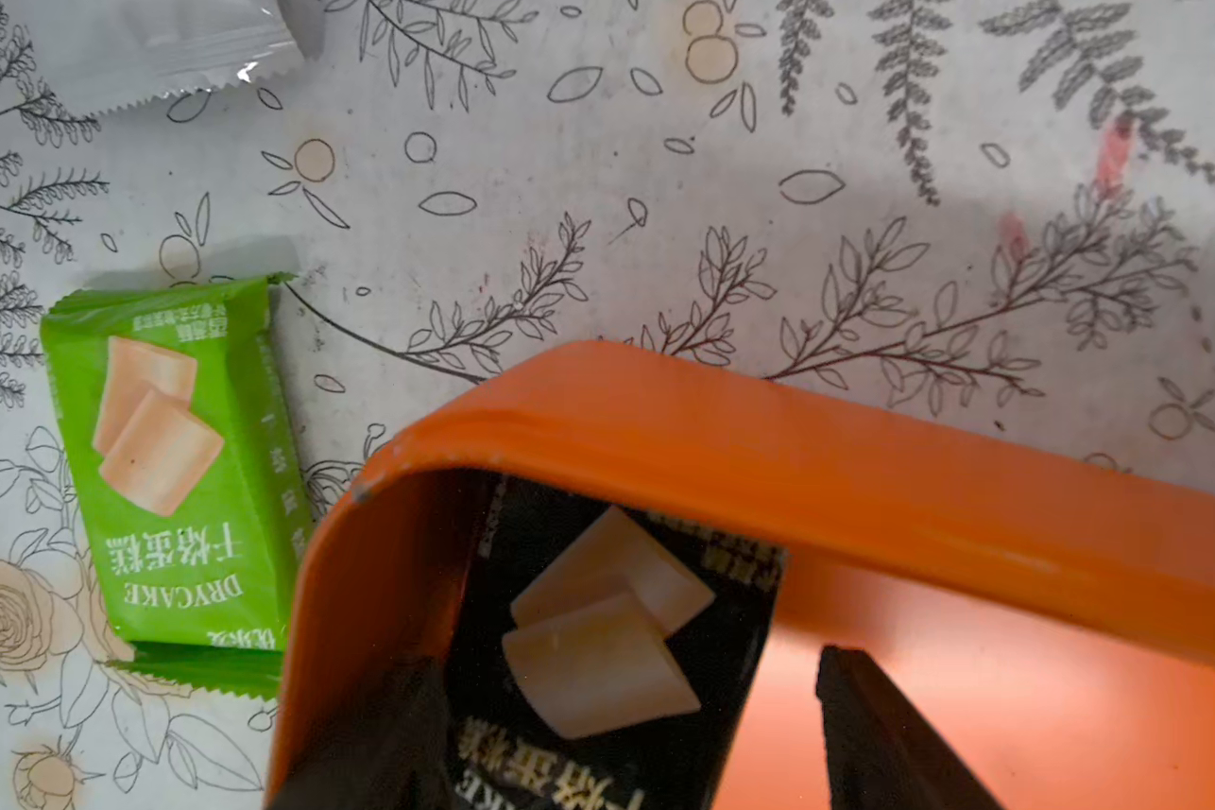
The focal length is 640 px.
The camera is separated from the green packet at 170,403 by 5 in.
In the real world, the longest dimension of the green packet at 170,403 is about 3 in.
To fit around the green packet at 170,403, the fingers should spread 2 in.
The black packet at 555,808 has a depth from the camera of 4 in.
